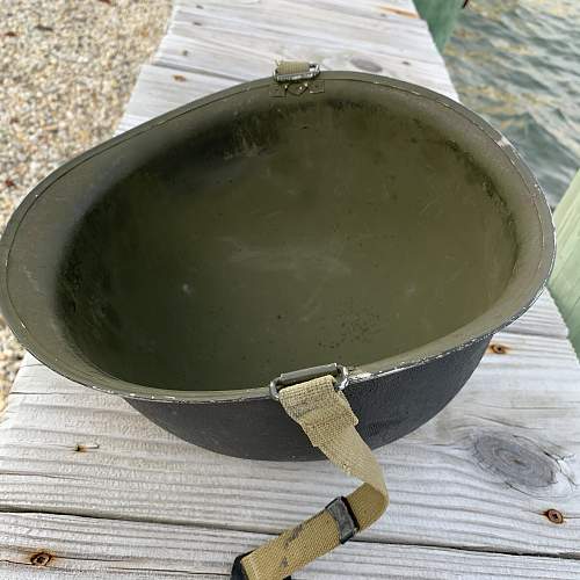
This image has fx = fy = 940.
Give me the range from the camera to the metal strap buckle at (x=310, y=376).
44.3 centimeters
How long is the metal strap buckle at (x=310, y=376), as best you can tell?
3.6 centimeters
